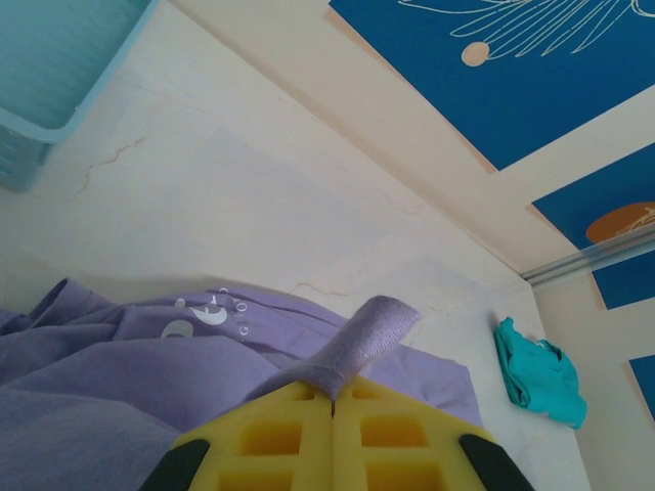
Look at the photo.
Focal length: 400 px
Query: How far is pixel (341, 29) from me, looking through this camera? Roughly is fine.
Result: ~507 mm
Query: What depth would a depth sensor at the camera report for pixel (230, 43)? Roughly is fine.
Result: ~520 mm
Query: How far back from the lens is pixel (47, 20)? Roughly is fine.
Result: ~346 mm
Query: Tell me the distance from the viewpoint to pixel (179, 449). Roughly is fine.
Result: ~61 mm
